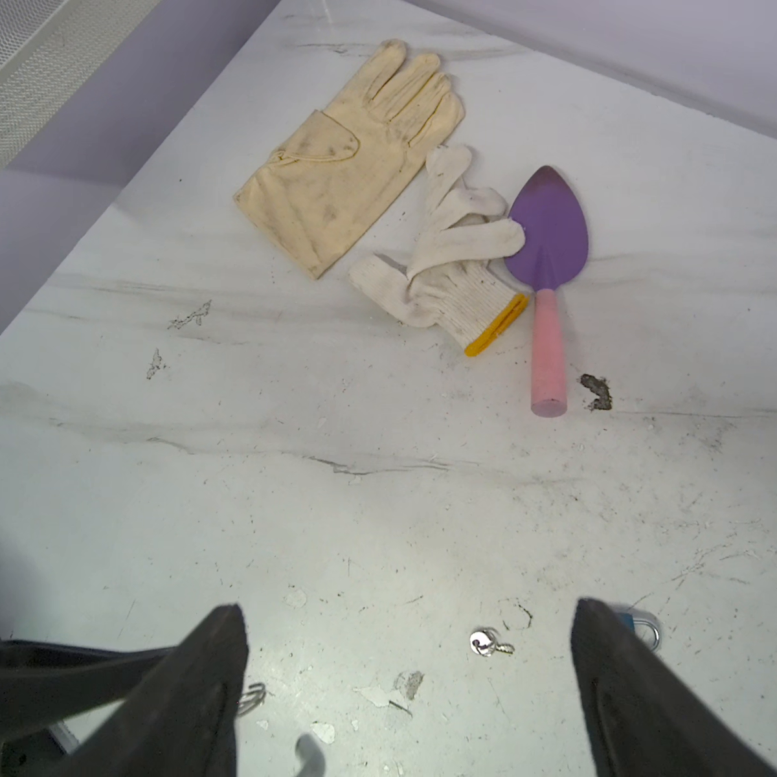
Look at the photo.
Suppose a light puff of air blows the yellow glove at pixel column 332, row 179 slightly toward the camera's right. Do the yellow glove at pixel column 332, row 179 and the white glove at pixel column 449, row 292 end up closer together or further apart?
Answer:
Closer together
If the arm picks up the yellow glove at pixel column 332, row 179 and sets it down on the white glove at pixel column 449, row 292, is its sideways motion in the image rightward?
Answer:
Yes
